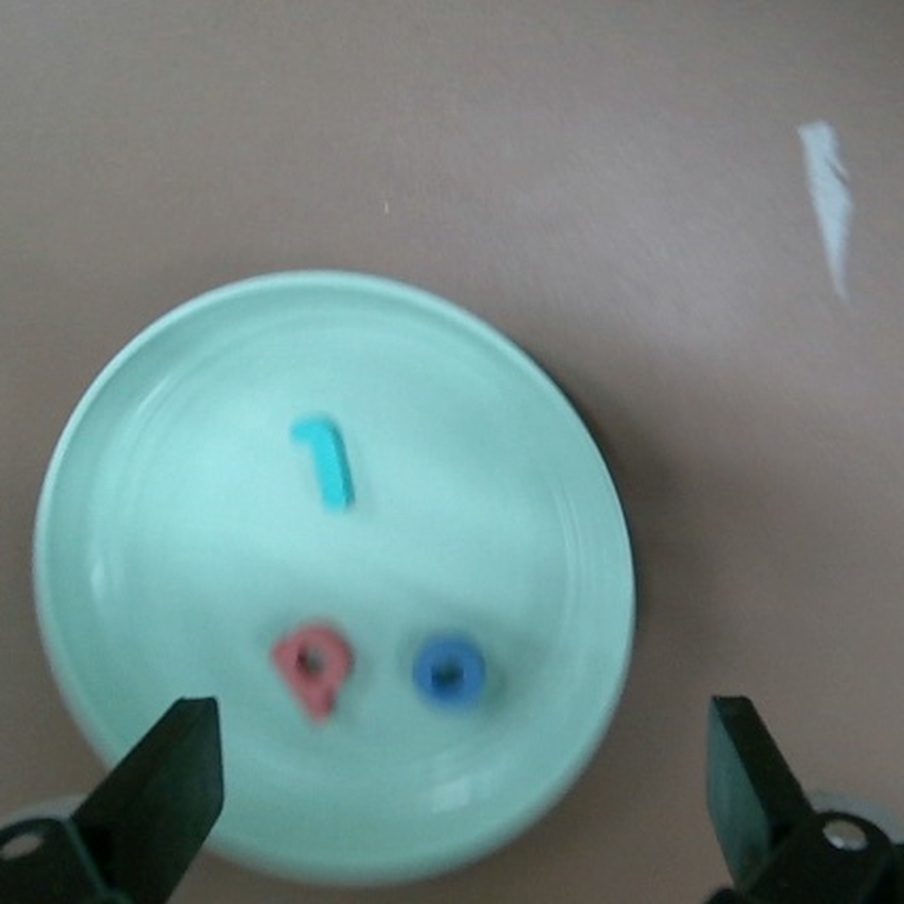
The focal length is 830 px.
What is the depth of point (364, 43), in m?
0.27
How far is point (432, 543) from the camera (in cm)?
28.0
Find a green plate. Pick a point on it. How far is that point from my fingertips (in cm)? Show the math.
Where the fingertips would meet: pixel (467, 714), depth ≈ 16.4 cm
Green plate: pixel (152, 500), depth ≈ 28.3 cm
Forward = object depth - fingertip depth = 28.3 - 16.4 = 11.9 cm
Right of the fingertips ≈ -11.6 cm
Down from the fingertips ≈ -2.8 cm
Total distance = sqrt(forward^2 + right^2 + down^2) = sqrt(11.9^2 + (-11.6)^2 + (-2.8)^2) = 16.9 cm
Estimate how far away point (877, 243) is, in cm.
25.7
